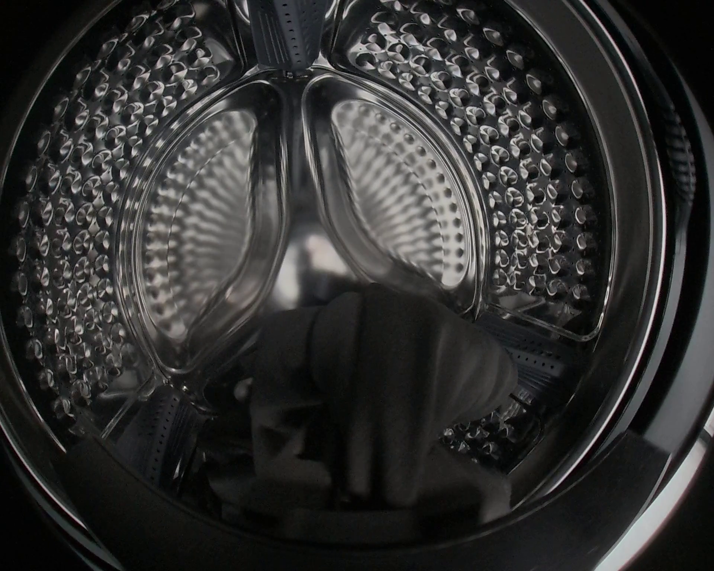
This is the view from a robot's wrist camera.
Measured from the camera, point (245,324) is 0.18 meters away.
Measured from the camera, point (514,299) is 0.22 meters away.
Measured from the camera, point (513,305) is 0.22 meters away.
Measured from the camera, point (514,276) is 0.22 meters away.
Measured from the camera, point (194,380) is 0.19 meters away.
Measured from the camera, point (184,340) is 0.18 meters away.
